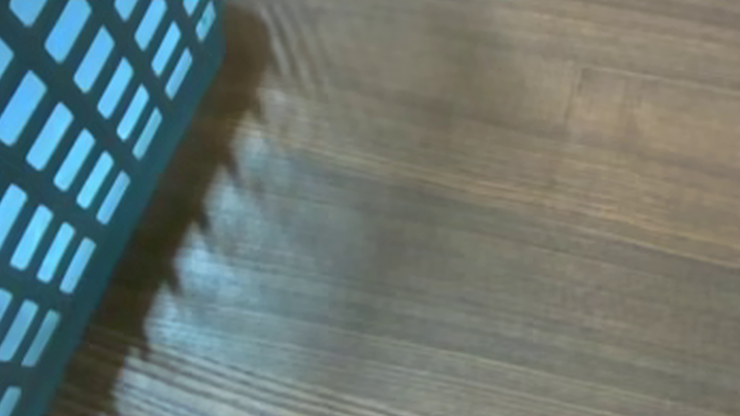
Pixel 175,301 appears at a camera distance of 0.38 meters.
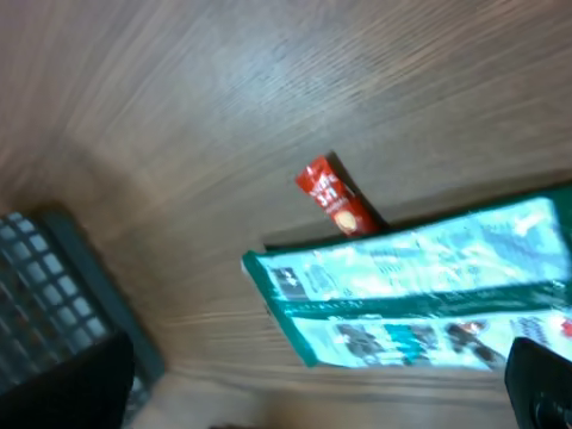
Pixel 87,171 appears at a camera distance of 0.49 meters.
